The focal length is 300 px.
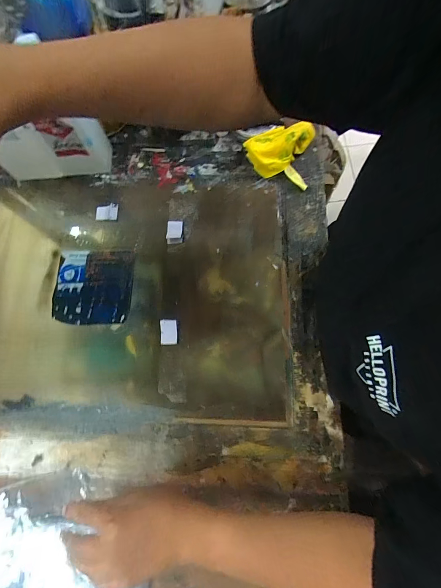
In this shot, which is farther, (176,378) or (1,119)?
(176,378)

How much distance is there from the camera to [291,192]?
0.556 m

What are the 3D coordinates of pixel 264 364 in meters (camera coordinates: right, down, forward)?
(0.086, 0.137, 0.593)

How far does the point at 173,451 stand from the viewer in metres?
0.451

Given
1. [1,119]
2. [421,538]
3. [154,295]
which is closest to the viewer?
[1,119]

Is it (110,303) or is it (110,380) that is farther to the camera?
(110,380)

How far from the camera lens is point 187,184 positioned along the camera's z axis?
57.5 centimetres

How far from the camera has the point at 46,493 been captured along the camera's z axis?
0.417 metres

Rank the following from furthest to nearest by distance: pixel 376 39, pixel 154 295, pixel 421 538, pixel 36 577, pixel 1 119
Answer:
1. pixel 154 295
2. pixel 36 577
3. pixel 421 538
4. pixel 376 39
5. pixel 1 119

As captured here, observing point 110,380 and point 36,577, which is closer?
point 36,577

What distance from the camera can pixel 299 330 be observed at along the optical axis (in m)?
0.489

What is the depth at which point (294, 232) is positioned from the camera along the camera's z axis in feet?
1.770

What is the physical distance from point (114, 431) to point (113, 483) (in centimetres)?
7.0

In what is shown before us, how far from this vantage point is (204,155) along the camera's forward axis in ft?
1.918

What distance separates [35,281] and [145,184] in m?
0.273

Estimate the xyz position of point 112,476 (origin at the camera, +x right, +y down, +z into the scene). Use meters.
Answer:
(-0.159, 0.267, 0.446)

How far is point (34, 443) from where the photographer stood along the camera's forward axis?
18.21 inches

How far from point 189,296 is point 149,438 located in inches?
29.78

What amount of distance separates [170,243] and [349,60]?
1.160 ft

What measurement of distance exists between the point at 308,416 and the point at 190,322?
0.808 metres

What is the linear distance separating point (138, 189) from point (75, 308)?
0.818 ft

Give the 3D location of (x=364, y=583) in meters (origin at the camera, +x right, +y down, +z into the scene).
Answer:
(0.137, 0.276, 0.291)

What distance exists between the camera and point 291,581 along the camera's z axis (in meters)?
0.307
